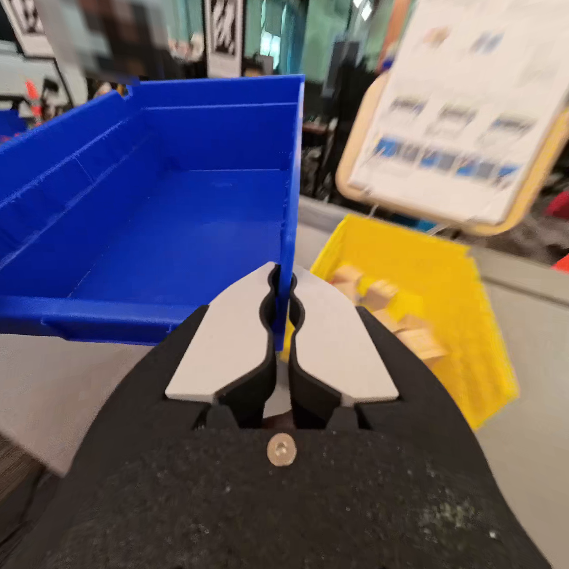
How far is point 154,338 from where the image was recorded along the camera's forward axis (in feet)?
0.468

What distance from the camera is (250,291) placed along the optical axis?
102 mm

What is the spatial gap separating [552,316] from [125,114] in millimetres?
769

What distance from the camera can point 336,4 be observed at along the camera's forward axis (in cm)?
407.1

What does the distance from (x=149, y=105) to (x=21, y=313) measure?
28.2 cm

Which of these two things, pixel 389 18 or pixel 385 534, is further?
pixel 389 18

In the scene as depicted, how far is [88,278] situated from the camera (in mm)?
220

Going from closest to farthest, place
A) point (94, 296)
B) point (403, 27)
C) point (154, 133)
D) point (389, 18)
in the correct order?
point (94, 296) < point (154, 133) < point (403, 27) < point (389, 18)

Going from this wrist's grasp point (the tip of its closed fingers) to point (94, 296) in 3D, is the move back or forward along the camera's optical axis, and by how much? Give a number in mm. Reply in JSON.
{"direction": "forward", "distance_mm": 64}

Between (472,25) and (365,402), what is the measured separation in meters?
0.674

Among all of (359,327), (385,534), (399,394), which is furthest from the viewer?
(359,327)

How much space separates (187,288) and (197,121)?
223mm

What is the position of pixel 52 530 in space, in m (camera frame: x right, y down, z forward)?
(-0.041, 0.043, 0.042)

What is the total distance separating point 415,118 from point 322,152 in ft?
7.576

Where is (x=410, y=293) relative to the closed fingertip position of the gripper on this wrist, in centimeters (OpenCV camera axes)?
(24.6, 2.7, 32.0)

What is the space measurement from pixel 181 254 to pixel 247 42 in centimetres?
573.5

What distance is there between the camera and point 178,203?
291 mm

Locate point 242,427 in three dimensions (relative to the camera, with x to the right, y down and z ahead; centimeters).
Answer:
(-4.0, 13.7, 23.0)

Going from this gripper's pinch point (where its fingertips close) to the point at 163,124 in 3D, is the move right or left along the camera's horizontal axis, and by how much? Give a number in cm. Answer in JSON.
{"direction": "left", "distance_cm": 15.0}

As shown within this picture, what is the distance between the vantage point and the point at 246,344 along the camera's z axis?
0.255 feet

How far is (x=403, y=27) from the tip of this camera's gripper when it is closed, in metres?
5.208

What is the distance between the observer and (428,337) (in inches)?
11.46

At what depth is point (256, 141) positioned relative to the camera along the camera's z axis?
1.008ft

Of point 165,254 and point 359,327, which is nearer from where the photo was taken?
point 359,327

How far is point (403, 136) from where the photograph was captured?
1.512ft

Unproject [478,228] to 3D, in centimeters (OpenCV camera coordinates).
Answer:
(36.0, -10.5, 44.4)

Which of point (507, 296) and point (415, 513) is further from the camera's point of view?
point (507, 296)
